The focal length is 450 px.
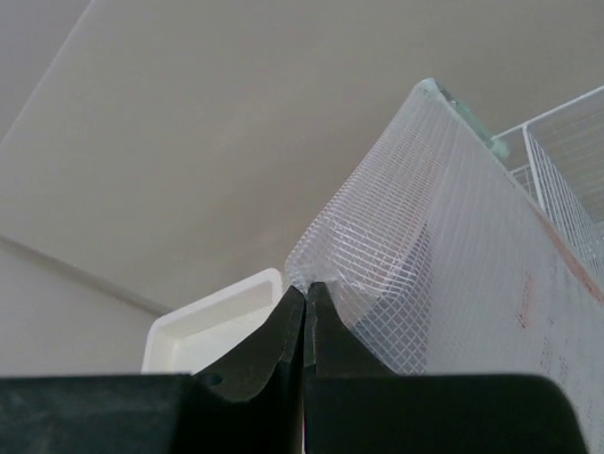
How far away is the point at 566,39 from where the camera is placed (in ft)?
1.184

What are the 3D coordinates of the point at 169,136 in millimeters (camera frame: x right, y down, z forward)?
(-152, -104, 526)

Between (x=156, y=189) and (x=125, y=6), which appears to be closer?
(x=125, y=6)

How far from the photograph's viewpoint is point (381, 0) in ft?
1.182

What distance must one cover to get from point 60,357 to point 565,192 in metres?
0.857

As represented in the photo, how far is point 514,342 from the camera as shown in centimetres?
18.6

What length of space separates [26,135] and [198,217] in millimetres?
230

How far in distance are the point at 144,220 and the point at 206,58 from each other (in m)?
0.327

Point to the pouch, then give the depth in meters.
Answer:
[460, 242], 0.191 meters

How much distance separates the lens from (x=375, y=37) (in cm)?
38.6

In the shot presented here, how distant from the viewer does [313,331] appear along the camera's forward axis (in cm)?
9.8

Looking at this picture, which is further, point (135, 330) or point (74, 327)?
point (135, 330)

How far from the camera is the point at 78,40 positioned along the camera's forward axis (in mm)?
438

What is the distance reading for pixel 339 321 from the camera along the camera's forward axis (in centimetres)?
10.6

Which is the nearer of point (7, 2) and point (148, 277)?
point (7, 2)

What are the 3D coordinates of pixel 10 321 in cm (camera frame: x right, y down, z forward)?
(-50.7, 16.4, 80.3)

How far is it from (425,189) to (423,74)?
0.828 feet

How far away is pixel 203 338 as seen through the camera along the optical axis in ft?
1.869
